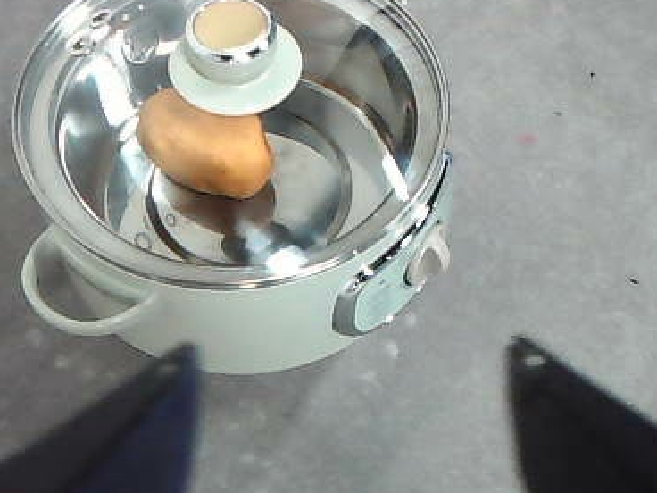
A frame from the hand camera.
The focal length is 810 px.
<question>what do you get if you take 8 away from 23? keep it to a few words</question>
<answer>you get 15</answer>
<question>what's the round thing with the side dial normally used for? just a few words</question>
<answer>cooking or heating food</answer>
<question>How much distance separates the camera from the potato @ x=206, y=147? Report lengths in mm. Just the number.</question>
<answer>472</answer>
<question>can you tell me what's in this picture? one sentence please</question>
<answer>a pale green electric pot with a clear lid sits on a grey surface with a potato-like brown item visible inside, and two dark gripper fingers poke in at the bottom.</answer>
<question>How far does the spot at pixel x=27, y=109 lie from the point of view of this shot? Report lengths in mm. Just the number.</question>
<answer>449</answer>
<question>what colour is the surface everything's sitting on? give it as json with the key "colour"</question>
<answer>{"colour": "grey"}</answer>
